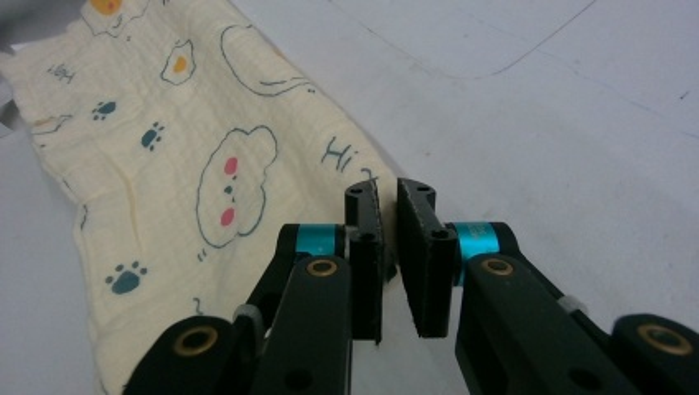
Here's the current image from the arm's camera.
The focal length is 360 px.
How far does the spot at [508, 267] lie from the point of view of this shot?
The depth is 6.9 cm.
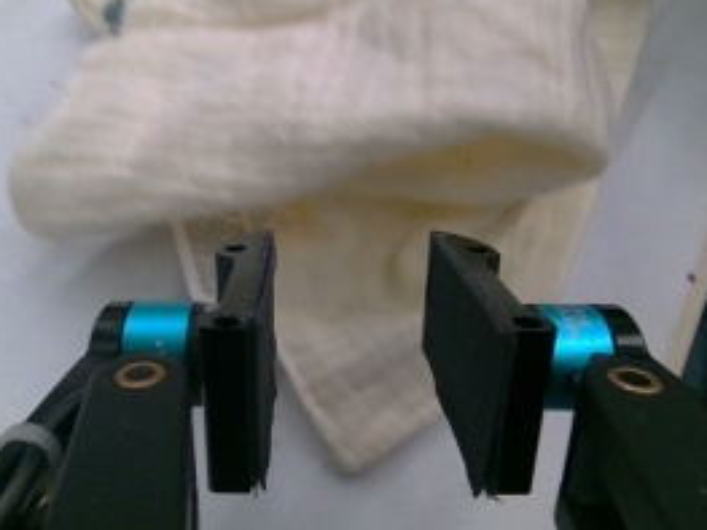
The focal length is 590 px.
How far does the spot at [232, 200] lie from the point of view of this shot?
The depth is 13.8 cm.
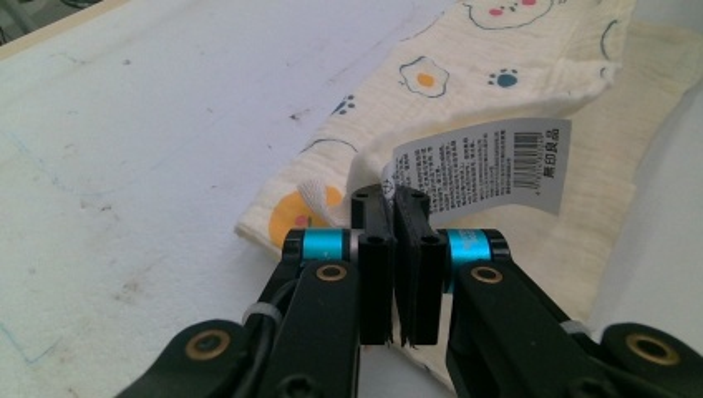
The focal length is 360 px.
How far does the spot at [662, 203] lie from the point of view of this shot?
The depth is 17.2 cm.
